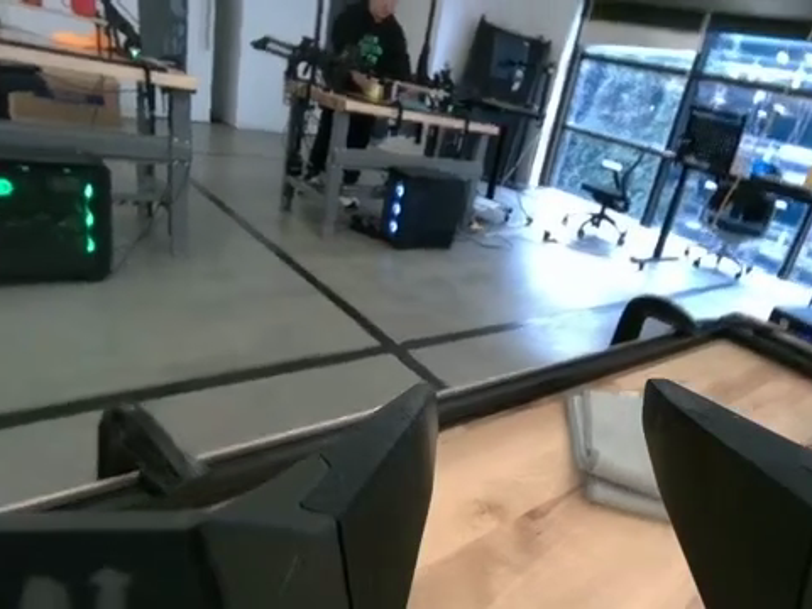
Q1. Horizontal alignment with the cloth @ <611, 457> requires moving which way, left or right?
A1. Right, as far as I can tell.

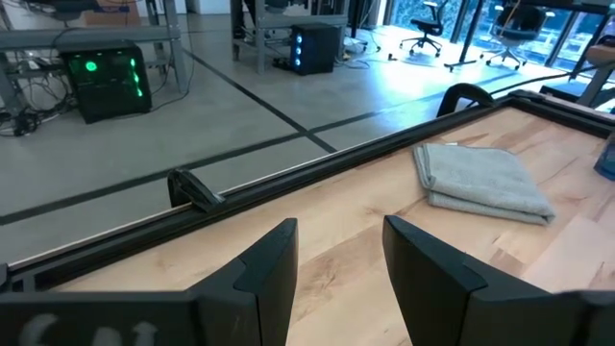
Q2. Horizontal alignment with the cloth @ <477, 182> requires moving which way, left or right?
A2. Right, as far as I can tell.

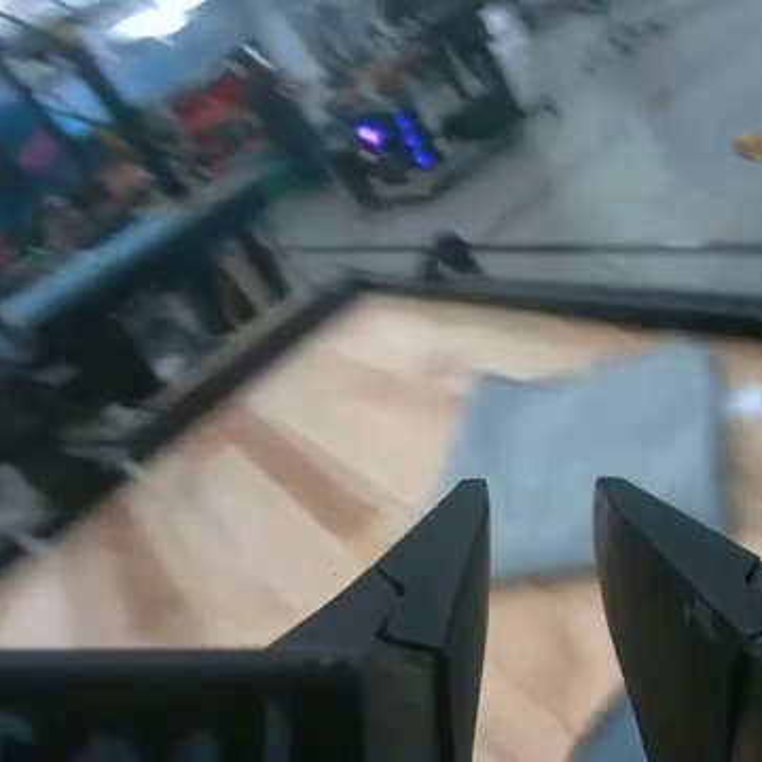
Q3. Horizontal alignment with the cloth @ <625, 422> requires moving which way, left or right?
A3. Right, as far as I can tell.

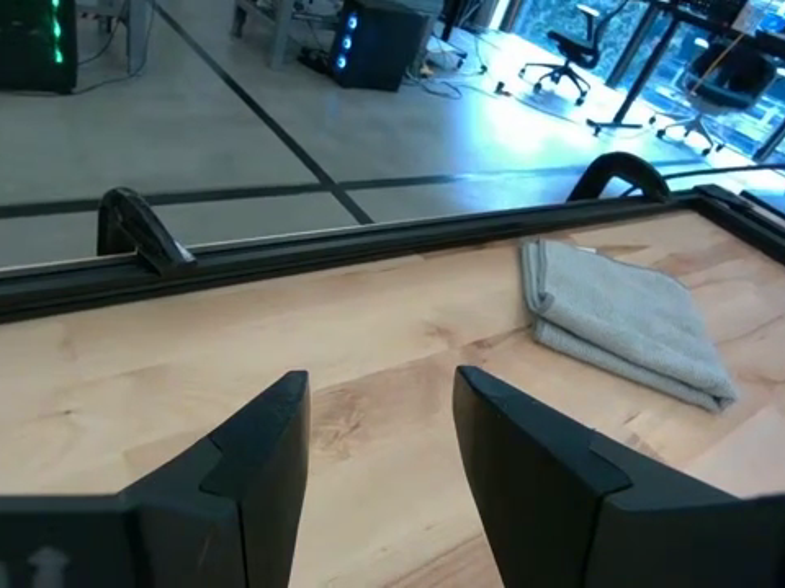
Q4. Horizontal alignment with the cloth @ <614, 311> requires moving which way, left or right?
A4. Right, as far as I can tell.

